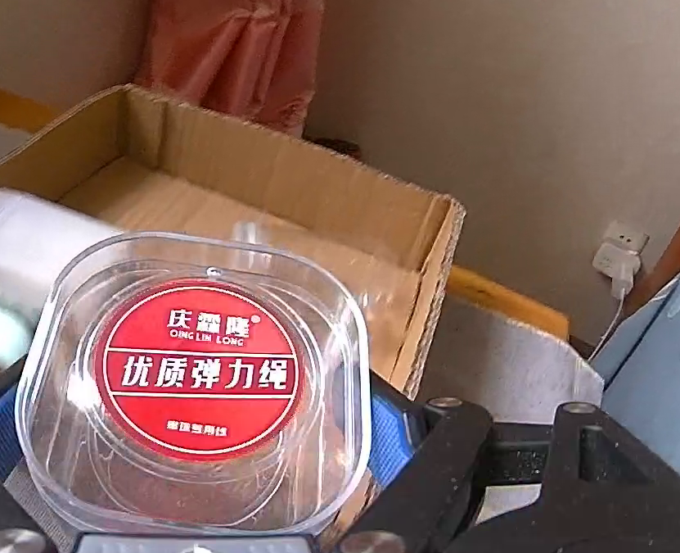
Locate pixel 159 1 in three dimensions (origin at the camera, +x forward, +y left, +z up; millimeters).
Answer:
(757, 237, 382)

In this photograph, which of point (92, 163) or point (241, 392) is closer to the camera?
point (241, 392)

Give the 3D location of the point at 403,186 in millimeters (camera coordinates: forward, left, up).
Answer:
(392, -42, 57)

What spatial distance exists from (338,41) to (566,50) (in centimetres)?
40.4

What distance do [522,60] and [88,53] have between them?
0.691m

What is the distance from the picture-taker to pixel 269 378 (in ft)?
0.366

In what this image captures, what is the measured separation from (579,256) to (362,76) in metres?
0.534

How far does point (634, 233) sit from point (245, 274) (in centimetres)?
110.9

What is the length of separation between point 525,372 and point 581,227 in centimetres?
78.4

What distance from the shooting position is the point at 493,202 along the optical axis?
3.685ft

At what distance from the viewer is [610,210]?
105.3cm

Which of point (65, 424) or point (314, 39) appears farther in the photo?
point (314, 39)

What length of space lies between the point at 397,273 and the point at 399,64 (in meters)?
0.708

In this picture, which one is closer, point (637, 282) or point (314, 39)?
point (314, 39)

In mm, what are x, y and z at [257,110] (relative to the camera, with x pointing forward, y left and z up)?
(832, 112, 233)

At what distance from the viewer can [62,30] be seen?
2.123 ft

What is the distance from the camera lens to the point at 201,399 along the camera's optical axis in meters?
0.106

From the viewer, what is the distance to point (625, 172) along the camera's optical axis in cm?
100.1

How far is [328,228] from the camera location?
0.424 m

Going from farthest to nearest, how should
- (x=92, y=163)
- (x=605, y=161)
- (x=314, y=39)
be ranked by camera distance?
(x=605, y=161) → (x=314, y=39) → (x=92, y=163)

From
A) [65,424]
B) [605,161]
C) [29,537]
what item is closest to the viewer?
[29,537]

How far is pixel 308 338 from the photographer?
11.8 cm

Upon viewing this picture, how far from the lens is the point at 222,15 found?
2.403ft
